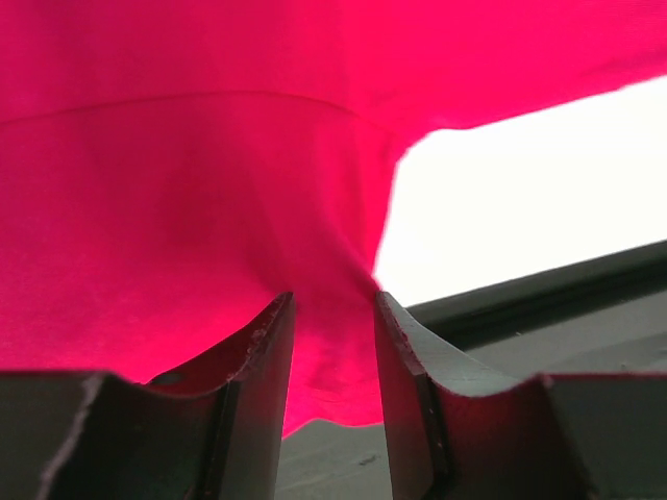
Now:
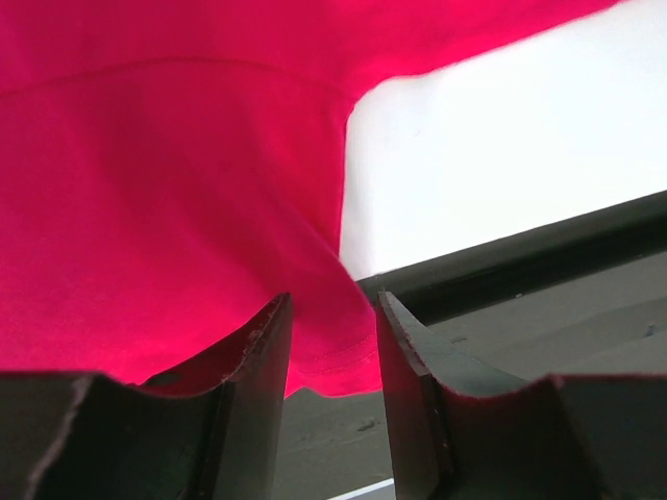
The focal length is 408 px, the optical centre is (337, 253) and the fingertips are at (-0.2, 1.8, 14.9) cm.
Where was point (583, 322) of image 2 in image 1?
[568, 360]
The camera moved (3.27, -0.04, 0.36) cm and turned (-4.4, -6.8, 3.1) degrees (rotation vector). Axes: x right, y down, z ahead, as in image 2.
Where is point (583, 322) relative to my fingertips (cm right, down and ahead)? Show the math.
Same point in image 1: (568, 360)
Lens distortion: small
Without the rotation = (568, 360) rotated by (4.4, 6.8, -3.1) degrees = (637, 320)
Shift in x = 637 − 583 = 54 px
Pixels from centre = 637 − 337 = 300 px
Depth = (focal length × move right − pixels from centre × move ahead) / shift = (408 × 3.27 − 300 × 0.36) / 54 = (1334.16 − 108) / 54 = 1226.16 / 54 = 22.7 cm
Right of the camera ≈ 13.9 cm
Down from the camera ≈ 3.9 cm
From the fingertips = (right, down, depth) − fingertips = (13.9, 3.9, 22.7) − (-0.2, 1.8, 14.9) = (14.1, 2.1, 7.8) cm
Would closing now pinch that exact spot? no
